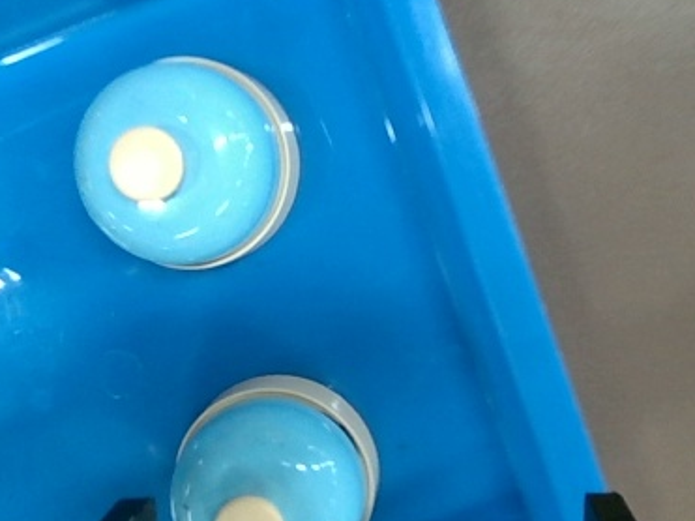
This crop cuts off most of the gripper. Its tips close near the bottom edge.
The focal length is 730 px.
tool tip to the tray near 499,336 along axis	0.046 m
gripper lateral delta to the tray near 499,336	right by 0.034 m
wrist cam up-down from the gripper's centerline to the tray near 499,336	up by 0.029 m
